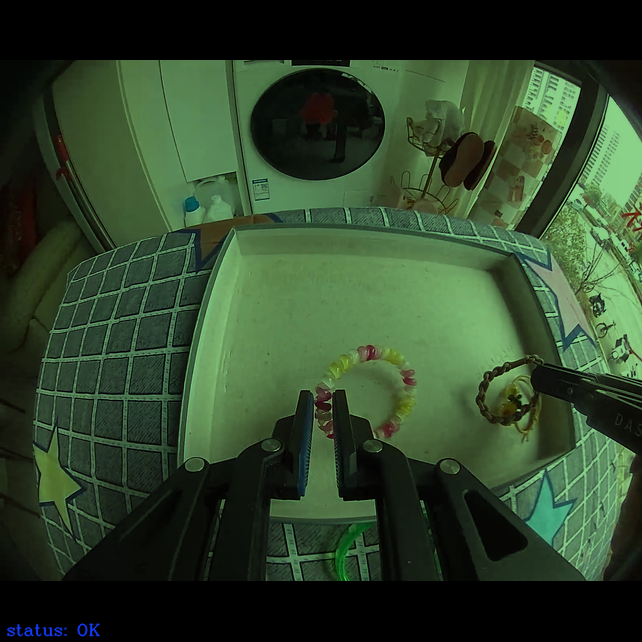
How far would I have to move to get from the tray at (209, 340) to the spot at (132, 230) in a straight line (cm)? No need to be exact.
85
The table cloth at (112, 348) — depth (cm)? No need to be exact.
17
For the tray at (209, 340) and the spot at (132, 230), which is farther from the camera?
spot at (132, 230)
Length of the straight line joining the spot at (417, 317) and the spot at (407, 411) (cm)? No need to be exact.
8
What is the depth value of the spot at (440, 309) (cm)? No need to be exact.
20
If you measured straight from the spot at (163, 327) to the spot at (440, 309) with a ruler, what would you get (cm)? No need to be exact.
24
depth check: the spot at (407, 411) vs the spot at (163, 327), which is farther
spot at (163, 327)
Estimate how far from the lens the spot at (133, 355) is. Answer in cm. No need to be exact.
17
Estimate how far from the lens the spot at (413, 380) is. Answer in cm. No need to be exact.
16
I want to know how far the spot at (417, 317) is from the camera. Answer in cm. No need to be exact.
19
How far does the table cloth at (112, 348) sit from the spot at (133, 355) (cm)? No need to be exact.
3
